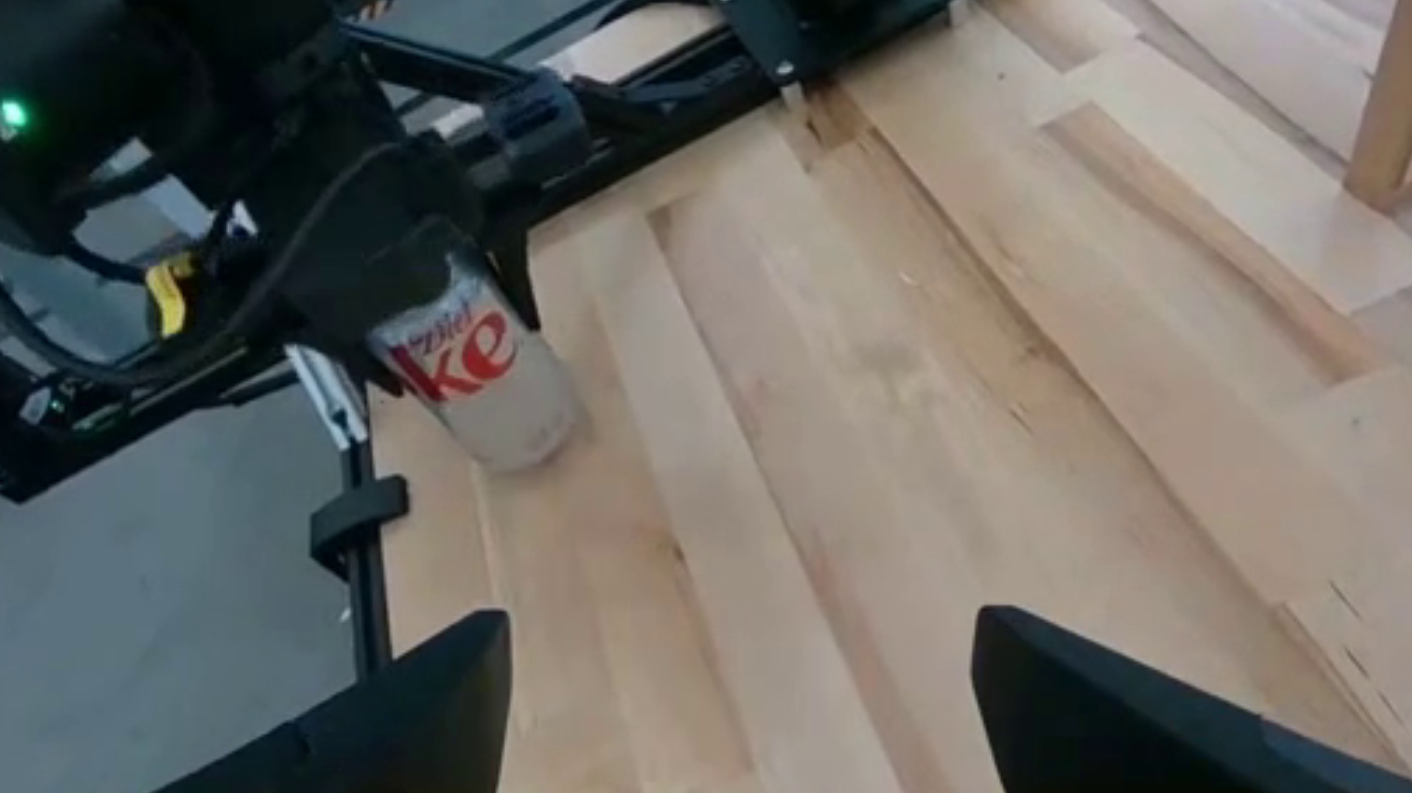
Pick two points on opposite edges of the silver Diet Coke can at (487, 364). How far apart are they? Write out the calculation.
Actual size ≈ 5.5 cm
Opposite edges: (437, 413), (526, 328)
Apparent size = √((526 - 437)² + (413 - 328)²) = 123 px
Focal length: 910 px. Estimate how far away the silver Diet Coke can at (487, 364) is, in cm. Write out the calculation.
Depth = focal length × actual size / apparent size = 910 × 5.5 / 123 = 40.7 cm
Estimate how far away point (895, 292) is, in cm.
43.9
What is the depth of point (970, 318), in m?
0.41
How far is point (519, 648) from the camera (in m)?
0.41
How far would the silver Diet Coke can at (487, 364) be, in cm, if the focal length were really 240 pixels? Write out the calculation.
Depth = focal length × actual size / apparent size = 240 × 5.5 / 123 = 10.7 cm
